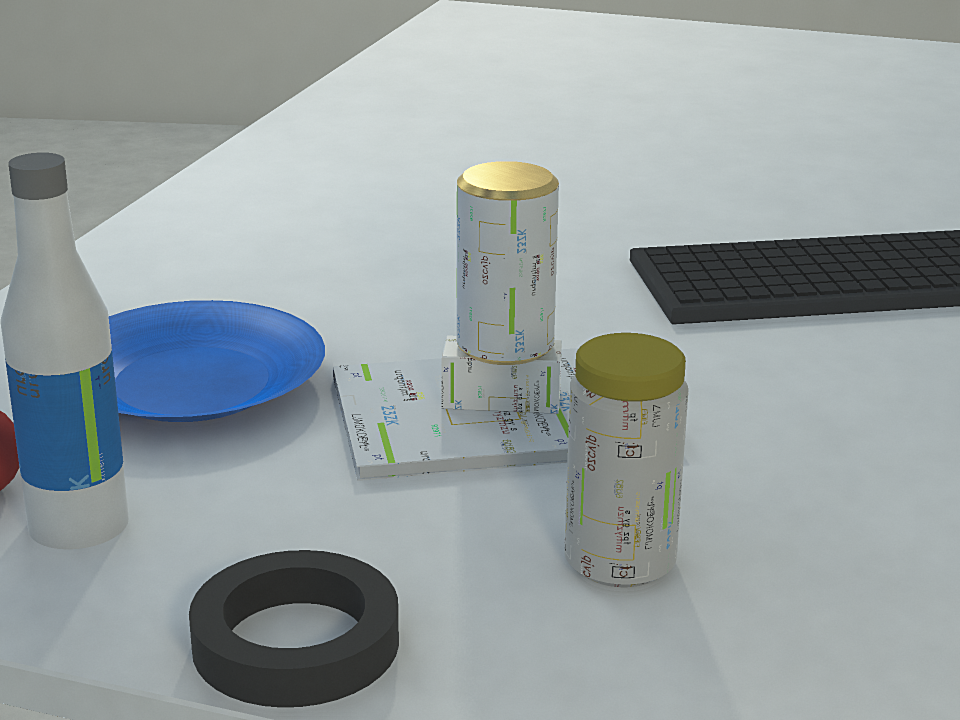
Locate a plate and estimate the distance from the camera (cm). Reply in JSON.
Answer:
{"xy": [208, 358], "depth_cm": 119.0}

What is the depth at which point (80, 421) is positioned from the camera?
93.0 cm

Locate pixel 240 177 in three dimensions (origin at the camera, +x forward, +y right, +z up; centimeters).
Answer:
(156.1, -23.0, 17.6)

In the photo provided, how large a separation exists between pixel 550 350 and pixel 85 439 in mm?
323

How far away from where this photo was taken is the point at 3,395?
1.143 meters

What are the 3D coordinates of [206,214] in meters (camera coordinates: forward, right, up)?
(1.470, -0.248, 0.132)

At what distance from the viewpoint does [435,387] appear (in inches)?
44.66

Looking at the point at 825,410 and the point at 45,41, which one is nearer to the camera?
the point at 825,410

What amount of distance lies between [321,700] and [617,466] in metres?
0.204

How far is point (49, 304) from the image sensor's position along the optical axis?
0.901 meters

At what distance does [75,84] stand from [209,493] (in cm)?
316.4

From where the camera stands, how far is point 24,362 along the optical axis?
0.912 m

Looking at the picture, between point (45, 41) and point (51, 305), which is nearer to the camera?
point (51, 305)

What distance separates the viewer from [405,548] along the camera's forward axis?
0.966m

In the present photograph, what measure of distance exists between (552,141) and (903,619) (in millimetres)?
864

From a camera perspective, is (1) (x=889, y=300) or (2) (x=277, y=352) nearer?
(2) (x=277, y=352)

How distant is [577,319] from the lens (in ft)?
4.157

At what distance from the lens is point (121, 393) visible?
113.8 centimetres
